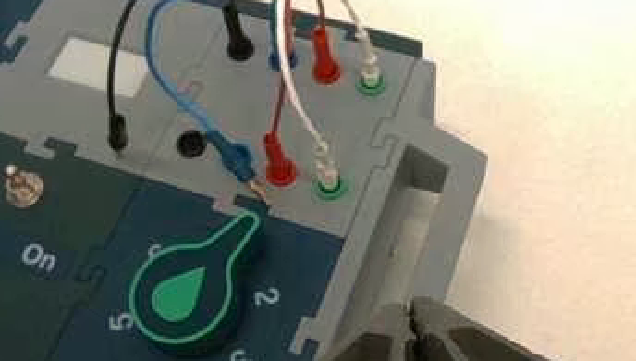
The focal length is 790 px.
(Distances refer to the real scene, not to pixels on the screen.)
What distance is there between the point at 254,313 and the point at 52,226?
102 millimetres

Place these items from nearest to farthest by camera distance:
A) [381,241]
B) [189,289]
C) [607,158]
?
[189,289] < [381,241] < [607,158]

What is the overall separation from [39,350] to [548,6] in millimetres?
348

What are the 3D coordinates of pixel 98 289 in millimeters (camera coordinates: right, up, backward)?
(-92, -47, -340)

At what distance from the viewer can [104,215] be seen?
13.99 inches

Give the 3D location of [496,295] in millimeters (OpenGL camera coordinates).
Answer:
(93, -60, -405)

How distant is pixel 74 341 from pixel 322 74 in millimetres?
161

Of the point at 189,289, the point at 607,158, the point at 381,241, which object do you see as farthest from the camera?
the point at 607,158

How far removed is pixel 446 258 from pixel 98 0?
0.227 metres

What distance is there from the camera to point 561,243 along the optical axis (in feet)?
1.356

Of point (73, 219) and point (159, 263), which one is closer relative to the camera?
point (159, 263)

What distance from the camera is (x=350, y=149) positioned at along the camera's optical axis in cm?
35.6

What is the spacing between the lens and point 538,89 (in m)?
0.458

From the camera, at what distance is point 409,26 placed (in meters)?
0.486

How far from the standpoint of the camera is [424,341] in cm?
12.0

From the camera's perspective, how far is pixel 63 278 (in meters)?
0.344

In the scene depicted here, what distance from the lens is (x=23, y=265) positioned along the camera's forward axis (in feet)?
1.145

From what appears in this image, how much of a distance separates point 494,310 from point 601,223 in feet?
0.252

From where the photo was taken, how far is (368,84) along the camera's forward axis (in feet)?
1.209

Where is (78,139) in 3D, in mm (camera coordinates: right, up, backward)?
(-112, 19, -376)

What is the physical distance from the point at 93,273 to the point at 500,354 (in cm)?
26.6

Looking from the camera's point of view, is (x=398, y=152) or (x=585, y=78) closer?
(x=398, y=152)

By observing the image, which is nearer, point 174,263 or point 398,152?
point 174,263
